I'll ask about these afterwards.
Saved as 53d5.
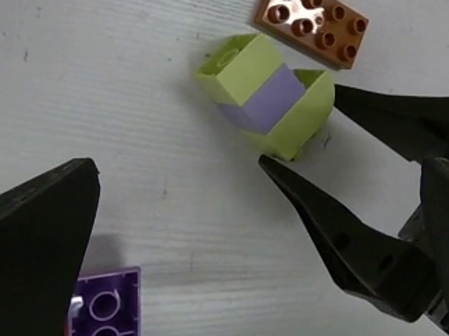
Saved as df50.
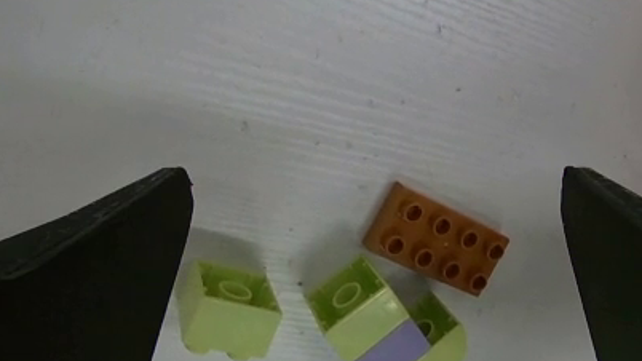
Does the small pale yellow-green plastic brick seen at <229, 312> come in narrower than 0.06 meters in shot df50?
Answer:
Yep.
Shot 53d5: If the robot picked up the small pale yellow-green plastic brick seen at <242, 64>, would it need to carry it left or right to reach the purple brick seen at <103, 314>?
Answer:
Left.
